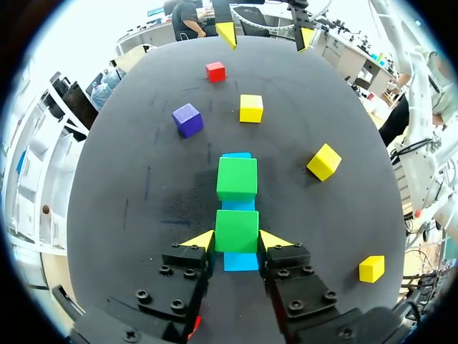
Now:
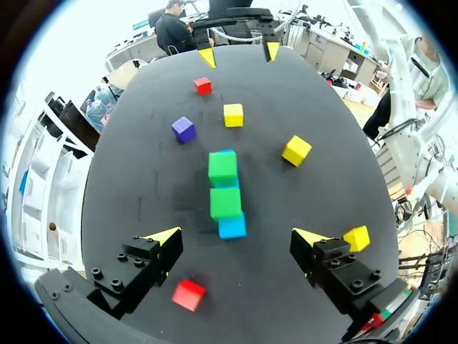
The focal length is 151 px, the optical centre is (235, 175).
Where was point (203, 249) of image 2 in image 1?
hidden
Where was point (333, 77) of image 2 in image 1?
[348, 83]
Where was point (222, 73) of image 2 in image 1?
[239, 59]
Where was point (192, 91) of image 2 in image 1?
[203, 76]
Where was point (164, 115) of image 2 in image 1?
[167, 101]
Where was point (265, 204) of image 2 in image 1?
[281, 225]
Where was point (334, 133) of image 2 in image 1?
[359, 144]
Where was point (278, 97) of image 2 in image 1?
[302, 95]
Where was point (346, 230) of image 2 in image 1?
[363, 258]
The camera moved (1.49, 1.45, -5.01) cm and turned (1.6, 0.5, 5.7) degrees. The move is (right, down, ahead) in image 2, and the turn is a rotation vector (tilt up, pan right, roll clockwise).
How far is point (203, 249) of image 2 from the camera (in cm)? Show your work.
In image 1: hidden, so can't triangulate
Estimated depth ≈ 18.3 cm
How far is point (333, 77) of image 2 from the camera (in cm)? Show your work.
In image 1: (348, 83)
Lens distortion: too large to triangulate
Estimated depth ≈ 129.9 cm
